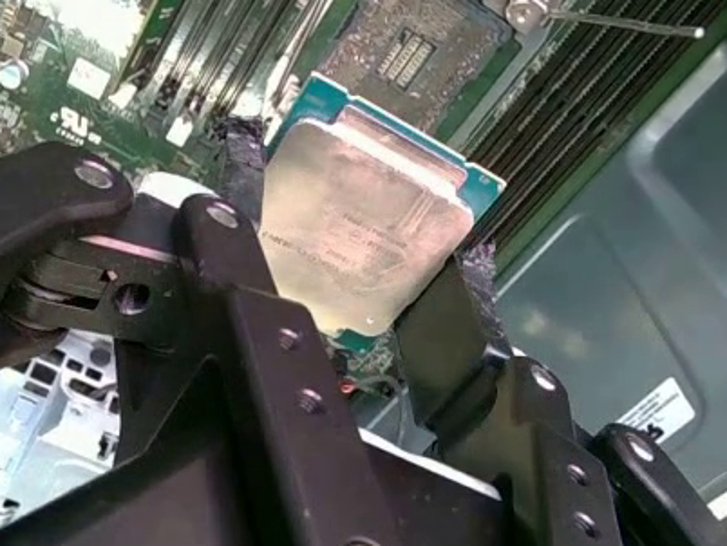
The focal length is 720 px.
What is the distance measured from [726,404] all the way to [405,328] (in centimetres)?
9.7

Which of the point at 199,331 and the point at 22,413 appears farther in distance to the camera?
the point at 22,413

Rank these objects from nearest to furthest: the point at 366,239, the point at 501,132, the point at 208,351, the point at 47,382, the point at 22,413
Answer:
the point at 208,351 < the point at 366,239 < the point at 501,132 < the point at 22,413 < the point at 47,382

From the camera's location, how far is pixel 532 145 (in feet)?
0.915

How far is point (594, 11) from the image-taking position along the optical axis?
25.6cm

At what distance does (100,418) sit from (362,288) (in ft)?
0.492

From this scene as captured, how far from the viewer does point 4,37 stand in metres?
0.247

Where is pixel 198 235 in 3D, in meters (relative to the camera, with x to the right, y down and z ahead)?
(-0.024, -0.005, 0.101)

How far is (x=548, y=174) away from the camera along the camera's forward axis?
0.948 feet

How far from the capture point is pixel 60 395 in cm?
26.3

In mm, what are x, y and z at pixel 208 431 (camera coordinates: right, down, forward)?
(-17, 17, 77)

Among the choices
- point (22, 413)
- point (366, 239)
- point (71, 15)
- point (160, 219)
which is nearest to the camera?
point (160, 219)

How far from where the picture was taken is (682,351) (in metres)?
0.217

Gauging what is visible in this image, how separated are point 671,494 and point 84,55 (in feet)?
0.768

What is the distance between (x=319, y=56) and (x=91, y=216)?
0.178 meters

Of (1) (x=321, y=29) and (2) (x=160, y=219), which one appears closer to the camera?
(2) (x=160, y=219)

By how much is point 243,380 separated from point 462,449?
0.056 meters

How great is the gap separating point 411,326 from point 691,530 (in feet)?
0.221

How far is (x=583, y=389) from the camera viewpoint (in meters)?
0.244

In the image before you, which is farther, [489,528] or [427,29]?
[427,29]

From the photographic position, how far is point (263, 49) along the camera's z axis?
0.253 meters

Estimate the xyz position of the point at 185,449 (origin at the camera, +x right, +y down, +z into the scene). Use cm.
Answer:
(-1.8, 1.8, 7.3)

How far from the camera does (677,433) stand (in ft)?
0.675
